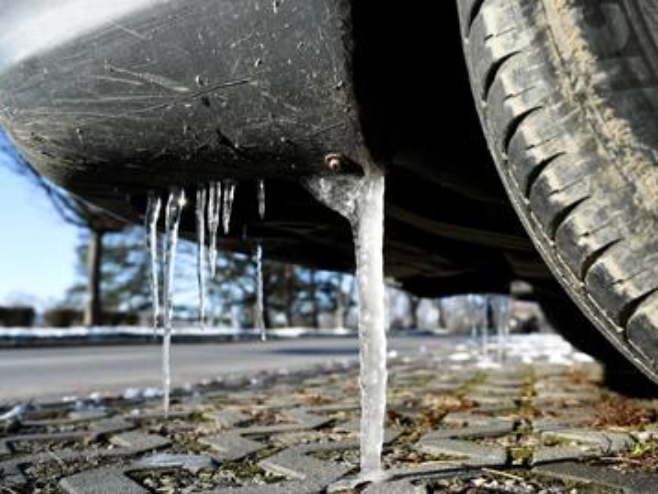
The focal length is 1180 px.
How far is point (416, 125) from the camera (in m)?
0.831
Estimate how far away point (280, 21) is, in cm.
77.4
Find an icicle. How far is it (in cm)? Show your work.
Location: (370, 300)
Edge pixels: (355, 179), (377, 480)
Size in pixels = √((377 - 355)² + (480 - 179)²) = 302 px
Real size ≈ 22.7 cm
Distance from the camera = focal length × real size / size in pixels = 1180 × 22.7 / 302 = 88.7 cm
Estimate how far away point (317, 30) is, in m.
0.764
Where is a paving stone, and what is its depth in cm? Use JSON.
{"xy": [607, 478], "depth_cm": 90.9}
